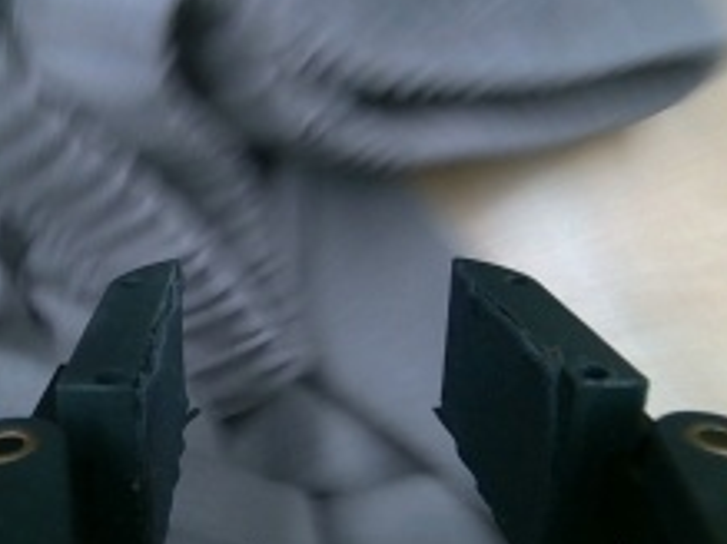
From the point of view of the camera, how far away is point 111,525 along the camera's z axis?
0.070 m

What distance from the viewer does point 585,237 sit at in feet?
0.655

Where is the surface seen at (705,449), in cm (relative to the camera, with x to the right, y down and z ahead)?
(3.1, 1.7, 7.2)

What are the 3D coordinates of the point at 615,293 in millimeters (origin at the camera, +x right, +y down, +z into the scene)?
(64, 5, 197)

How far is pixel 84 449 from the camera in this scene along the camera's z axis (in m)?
0.069

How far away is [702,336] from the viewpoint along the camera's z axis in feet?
0.642

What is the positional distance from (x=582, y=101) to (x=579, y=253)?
4.4 cm

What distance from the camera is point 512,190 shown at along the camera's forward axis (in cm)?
20.3

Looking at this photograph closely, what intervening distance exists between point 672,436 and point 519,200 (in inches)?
5.25

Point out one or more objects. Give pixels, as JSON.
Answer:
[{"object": "garment", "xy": [217, 267]}]

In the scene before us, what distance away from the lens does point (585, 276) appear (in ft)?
0.647

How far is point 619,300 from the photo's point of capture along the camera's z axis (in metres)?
0.196

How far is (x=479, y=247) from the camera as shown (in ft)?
0.661
